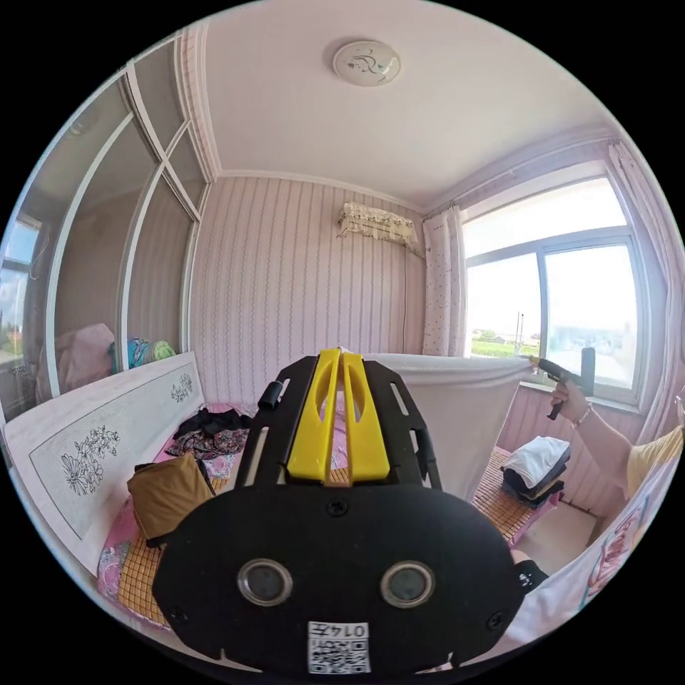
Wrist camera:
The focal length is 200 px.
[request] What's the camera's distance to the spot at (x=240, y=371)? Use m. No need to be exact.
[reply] 1.87 m.
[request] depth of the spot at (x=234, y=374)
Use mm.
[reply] 1847 mm.
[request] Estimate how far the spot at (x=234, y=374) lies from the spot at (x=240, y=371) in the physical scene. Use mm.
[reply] 74 mm.
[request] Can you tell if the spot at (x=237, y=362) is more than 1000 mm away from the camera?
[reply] Yes.
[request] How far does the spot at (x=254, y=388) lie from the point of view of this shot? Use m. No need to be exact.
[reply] 1.94 m.
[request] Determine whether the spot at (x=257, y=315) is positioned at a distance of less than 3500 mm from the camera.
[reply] Yes.
